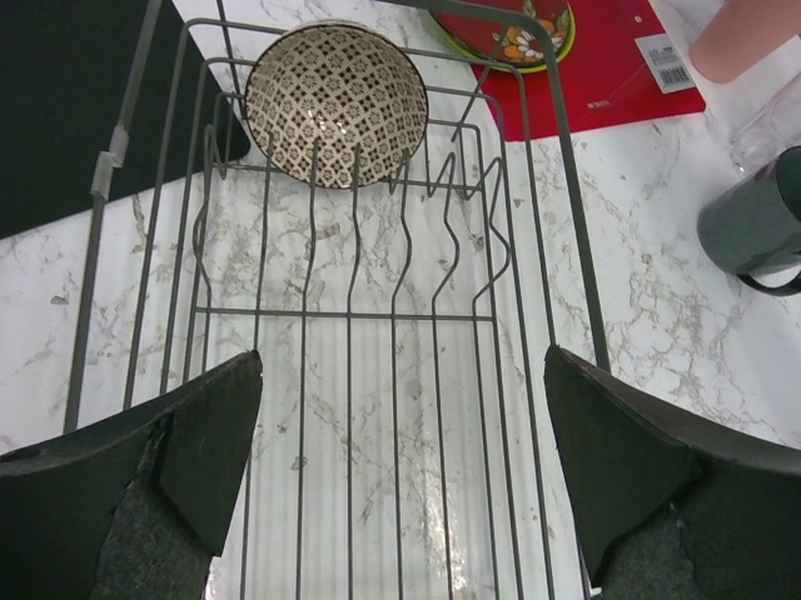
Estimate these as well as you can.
Operator: The bowl at <332, 88> needs to end up where the rack at <396, 315> is; how far left/right, up/down and forward/back should it go by the camera's axes? (in centimeters)
Robot: 3.9cm to the right, 14.5cm down, 5.7cm forward
Operator: Does the bowl at <332, 88> come in narrower than 20cm? (Y/N)
Robot: Y
